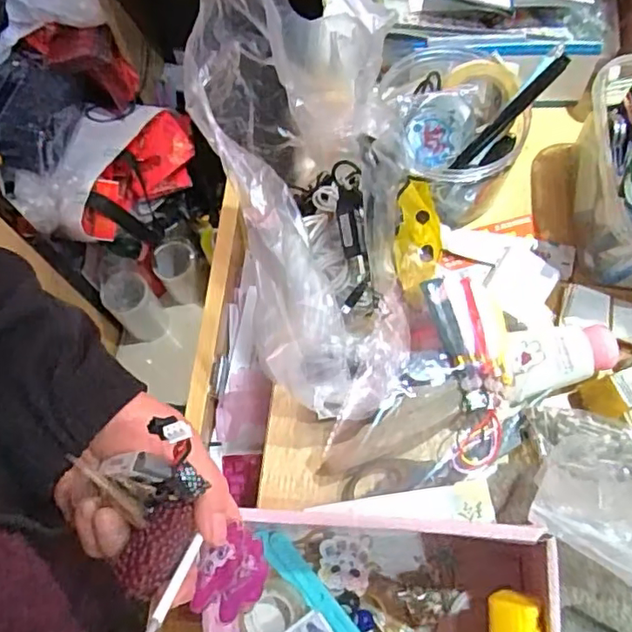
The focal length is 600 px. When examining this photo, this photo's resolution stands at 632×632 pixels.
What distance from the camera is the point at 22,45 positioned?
998 mm

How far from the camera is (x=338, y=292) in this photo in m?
0.448

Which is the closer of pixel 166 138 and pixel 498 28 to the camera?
pixel 498 28

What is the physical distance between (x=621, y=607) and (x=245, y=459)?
0.930 feet

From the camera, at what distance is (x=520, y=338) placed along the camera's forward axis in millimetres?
436

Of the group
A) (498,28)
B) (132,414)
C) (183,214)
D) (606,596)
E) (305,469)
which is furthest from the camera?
(183,214)

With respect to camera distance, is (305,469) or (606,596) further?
(305,469)

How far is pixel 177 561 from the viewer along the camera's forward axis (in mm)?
270

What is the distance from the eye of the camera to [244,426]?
0.514 metres

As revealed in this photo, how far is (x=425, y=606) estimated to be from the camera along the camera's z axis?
0.373m

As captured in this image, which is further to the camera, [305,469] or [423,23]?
[423,23]

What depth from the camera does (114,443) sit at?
29.2cm

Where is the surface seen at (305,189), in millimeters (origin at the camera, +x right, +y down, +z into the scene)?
(-8, -106, 498)

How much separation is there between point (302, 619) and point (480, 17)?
0.466 metres

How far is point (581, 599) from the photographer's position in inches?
13.82

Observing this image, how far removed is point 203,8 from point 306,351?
22.5 centimetres

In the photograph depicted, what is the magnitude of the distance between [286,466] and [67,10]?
0.886m

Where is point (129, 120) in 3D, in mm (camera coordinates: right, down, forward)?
(-349, -365, 1114)

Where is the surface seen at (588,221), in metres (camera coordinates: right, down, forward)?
(0.206, -0.071, 0.450)

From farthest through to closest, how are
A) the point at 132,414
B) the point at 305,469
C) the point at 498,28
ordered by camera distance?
the point at 498,28
the point at 305,469
the point at 132,414

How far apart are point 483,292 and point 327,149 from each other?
15.5cm

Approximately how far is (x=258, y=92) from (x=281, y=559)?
32.7 centimetres

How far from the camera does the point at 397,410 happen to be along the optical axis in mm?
407
